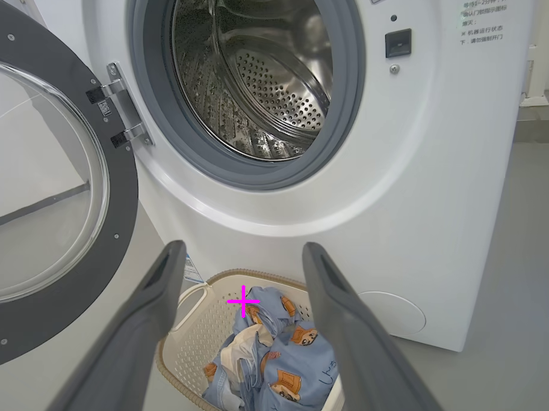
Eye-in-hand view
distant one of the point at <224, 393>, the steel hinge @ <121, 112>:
steel hinge @ <121, 112>
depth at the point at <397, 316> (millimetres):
469
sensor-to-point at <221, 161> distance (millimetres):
478
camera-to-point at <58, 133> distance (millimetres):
389
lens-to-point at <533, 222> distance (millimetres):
680
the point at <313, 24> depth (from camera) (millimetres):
587
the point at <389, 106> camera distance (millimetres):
312
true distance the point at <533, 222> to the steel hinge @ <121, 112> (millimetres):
841
